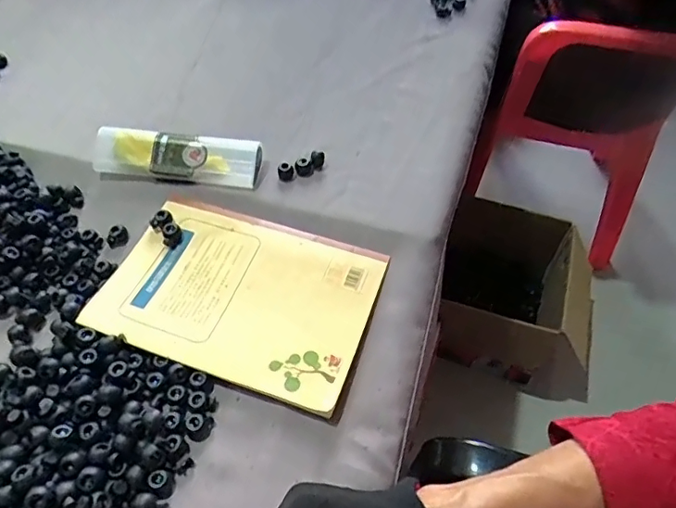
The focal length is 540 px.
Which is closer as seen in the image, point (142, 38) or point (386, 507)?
point (386, 507)

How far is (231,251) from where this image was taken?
452 millimetres

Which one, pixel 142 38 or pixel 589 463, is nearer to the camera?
pixel 589 463

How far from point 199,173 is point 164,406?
0.215 metres

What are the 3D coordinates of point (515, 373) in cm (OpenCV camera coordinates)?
(29.9, 20.1, 91.1)

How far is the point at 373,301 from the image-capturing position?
42.5cm

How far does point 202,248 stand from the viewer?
1.500 feet

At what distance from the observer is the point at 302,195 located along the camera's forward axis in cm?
49.0

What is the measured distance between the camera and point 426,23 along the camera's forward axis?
2.191 ft

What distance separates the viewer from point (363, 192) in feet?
1.594

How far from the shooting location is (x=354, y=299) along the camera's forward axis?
42.5cm

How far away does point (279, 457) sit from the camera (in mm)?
361

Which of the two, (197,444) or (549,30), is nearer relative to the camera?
(197,444)

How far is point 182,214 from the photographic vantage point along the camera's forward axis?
47.8 centimetres

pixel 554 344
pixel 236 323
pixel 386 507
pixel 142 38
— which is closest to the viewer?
pixel 386 507

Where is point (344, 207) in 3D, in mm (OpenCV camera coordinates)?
(5, -41, 477)

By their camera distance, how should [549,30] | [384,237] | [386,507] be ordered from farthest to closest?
[549,30] → [384,237] → [386,507]

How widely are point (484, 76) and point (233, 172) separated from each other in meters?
0.305

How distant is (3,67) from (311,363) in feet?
1.736

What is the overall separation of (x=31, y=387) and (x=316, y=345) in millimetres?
197

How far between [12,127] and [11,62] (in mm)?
104

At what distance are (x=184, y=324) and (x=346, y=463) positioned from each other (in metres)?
0.159

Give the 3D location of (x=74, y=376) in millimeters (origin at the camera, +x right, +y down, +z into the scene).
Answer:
(-186, 87, 381)
